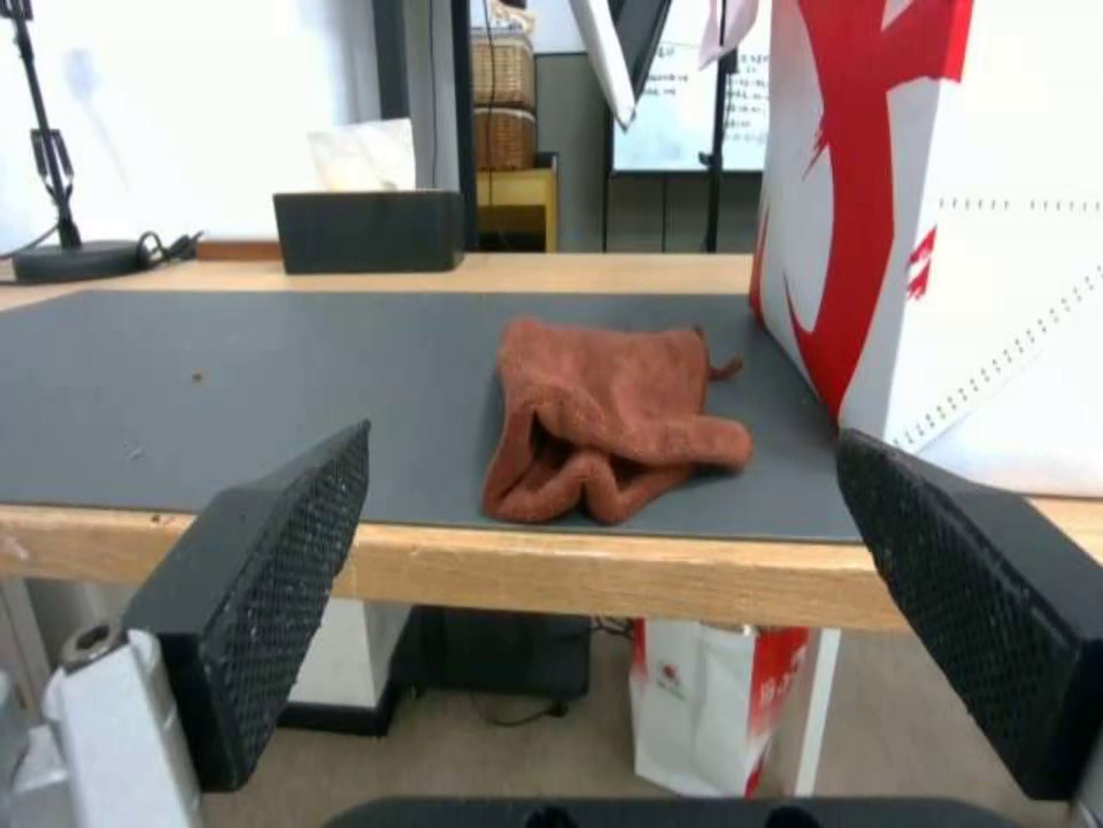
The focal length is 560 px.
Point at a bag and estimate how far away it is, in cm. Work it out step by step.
Location: (707, 685)
Edge pixels: (632, 705), (779, 714)
Apparent span = √((779 − 632)² + (714 − 705)²) = 147 px
Physical span ≈ 26.2 cm
Depth = focal length × physical span / apparent span = 560 × 26.2 / 147 = 99.8 cm
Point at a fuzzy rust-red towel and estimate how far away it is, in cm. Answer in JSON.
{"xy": [607, 429], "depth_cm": 23.2}
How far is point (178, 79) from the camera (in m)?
0.862
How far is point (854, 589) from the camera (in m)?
0.217
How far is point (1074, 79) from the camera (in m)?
0.215
